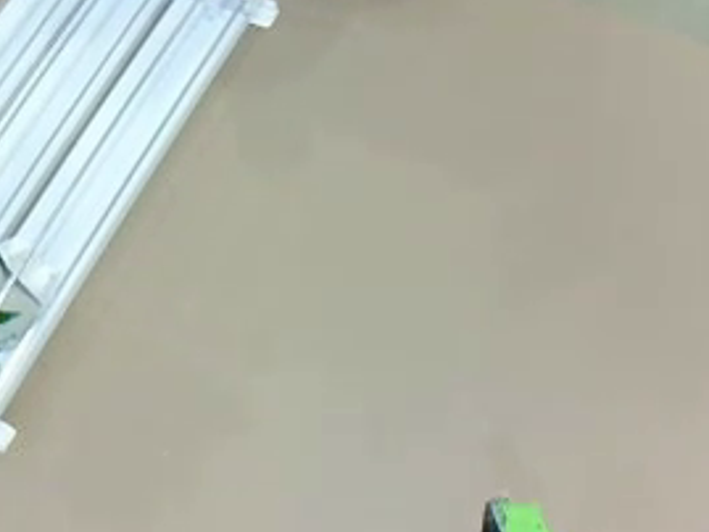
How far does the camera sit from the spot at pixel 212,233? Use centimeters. 66.3 centimeters or so.
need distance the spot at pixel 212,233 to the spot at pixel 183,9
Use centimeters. Best guess: 19.6 centimeters.
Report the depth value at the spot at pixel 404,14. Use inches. 26.8 inches, roughly.
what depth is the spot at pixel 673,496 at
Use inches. The camera is 19.9 inches from the spot at pixel 673,496.
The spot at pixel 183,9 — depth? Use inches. The spot at pixel 183,9 sits about 28.8 inches away.
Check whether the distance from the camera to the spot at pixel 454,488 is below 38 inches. Yes
